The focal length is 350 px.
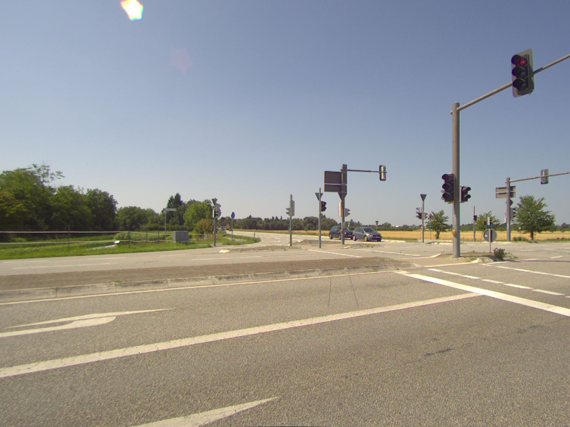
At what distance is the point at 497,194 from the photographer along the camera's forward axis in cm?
3746

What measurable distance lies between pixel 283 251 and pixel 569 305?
12249 millimetres

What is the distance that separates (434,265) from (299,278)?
17.5 feet

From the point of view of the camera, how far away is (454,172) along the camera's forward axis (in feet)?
47.9

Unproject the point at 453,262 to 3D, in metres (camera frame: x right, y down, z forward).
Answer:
(5.96, 1.67, 12.32)

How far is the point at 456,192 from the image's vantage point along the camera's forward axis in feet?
47.7

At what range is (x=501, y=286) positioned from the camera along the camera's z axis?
7.73 meters

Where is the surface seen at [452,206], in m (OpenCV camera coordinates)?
(7.01, -0.28, 14.56)

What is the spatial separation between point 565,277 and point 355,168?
21683mm

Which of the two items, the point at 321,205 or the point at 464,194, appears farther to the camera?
the point at 321,205

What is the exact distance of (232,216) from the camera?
32.7 metres

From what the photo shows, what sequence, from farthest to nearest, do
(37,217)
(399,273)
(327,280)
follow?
(37,217), (399,273), (327,280)

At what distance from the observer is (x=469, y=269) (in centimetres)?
1052

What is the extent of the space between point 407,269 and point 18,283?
9.53 meters

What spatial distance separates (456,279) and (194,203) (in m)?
69.0

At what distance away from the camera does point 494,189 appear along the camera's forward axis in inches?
1486

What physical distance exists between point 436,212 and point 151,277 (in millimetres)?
65165

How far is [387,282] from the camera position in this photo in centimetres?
813

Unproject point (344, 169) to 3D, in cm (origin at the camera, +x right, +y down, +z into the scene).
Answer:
(504, -363, 2971)

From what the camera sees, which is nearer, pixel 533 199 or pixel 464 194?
pixel 464 194

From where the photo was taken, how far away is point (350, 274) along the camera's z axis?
923cm

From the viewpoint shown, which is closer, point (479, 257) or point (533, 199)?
point (479, 257)

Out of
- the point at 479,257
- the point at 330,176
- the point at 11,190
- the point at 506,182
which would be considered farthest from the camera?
the point at 11,190
